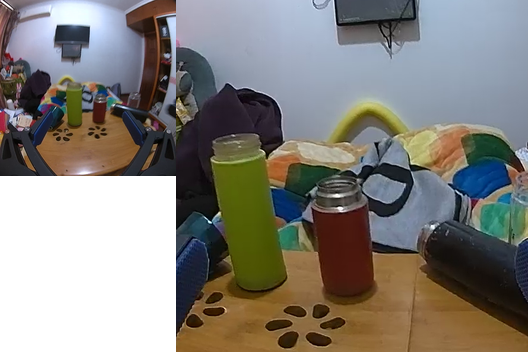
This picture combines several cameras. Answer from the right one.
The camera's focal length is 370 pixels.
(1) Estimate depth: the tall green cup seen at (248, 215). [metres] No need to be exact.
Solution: 0.39 metres from the camera.
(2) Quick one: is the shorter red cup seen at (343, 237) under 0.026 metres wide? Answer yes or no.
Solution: no
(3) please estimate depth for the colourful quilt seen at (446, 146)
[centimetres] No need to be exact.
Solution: I'd say 106 centimetres.
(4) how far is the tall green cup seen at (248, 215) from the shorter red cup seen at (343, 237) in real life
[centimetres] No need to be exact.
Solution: Approximately 11 centimetres.
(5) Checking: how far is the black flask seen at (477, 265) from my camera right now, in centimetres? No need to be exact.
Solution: Around 34 centimetres.
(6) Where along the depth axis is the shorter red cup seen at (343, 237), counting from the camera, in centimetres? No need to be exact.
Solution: Estimated at 37 centimetres.
